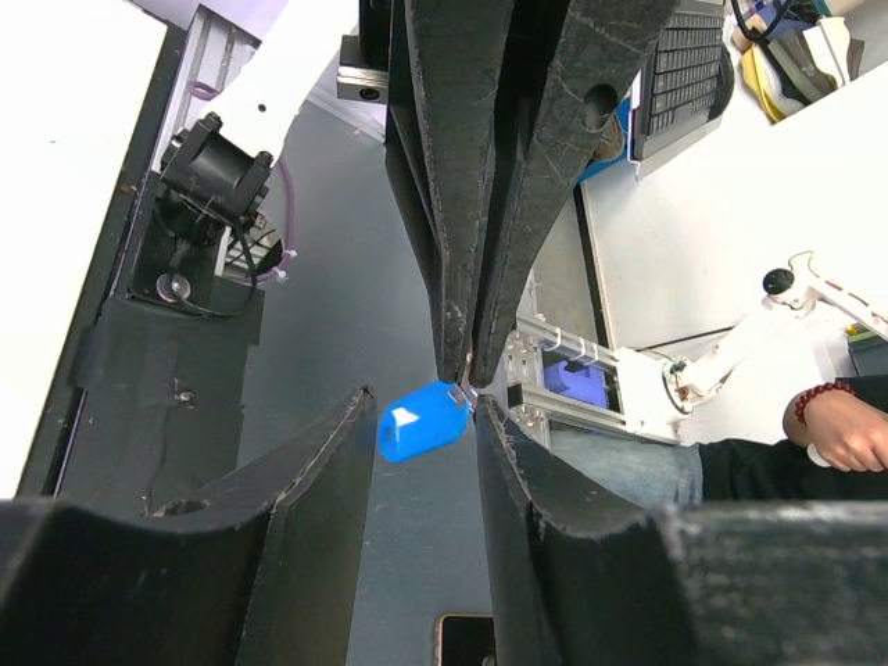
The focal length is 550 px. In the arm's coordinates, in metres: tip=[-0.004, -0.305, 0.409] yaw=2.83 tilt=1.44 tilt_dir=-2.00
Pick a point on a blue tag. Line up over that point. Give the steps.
Blue tag: pixel (423, 422)
Where the gripper would land: (103, 550)
Gap right in the picture ≈ 0.018 m
Gap up in the picture ≈ 0.006 m
Picture right, in the arm's axes = (cos(yaw), sin(yaw)) = (cos(2.83), sin(2.83)) = (-0.952, 0.307)
Picture up, in the arm's axes = (-sin(yaw), cos(yaw)) = (-0.307, -0.952)
Move = gap right × picture right + gap up × picture up = 0.018 × (-0.952, 0.307) + 0.006 × (-0.307, -0.952) = (-0.019, 0.000) m
Target = tip + move = (-0.004, -0.305) + (-0.019, 0.000) = (-0.023, -0.305) m
Distance to move = √((-0.019)² + 0.000²) = 0.019 m
Already lined up (within 0.02 m)? 0.019 < 0.02, so yes
